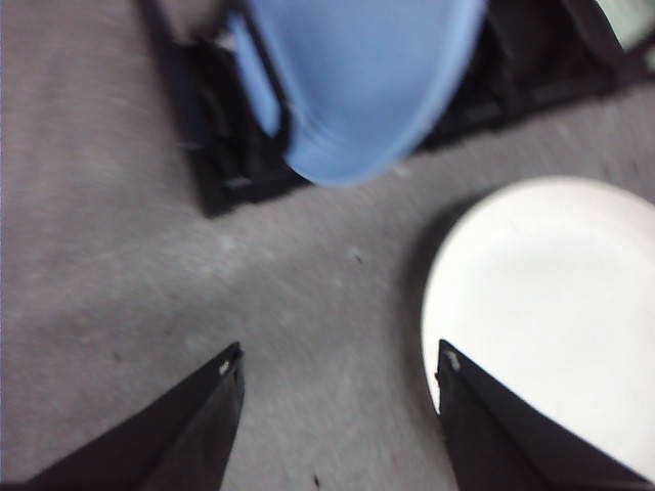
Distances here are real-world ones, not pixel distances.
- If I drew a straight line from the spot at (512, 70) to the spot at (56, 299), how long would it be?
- 31.4 centimeters
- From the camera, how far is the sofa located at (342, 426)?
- I can't find the sofa in this picture.
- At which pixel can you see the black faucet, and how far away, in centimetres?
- I'd need a view that shows the black faucet, and this one doesn't.
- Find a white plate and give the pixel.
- (542, 318)
